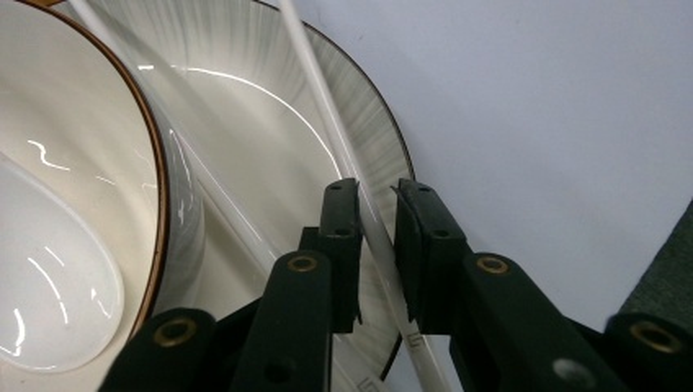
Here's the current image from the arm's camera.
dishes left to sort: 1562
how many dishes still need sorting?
there are 1562 dishes left to sort.
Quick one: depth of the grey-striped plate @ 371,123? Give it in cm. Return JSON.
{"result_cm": 11.1}
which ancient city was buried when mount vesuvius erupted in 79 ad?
pompeii was buried by that eruption.
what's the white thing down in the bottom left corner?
it's a white spoon.
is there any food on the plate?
no, none to see
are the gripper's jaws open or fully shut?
open, with a gap between them
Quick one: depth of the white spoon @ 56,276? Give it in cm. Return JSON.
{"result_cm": 10.3}
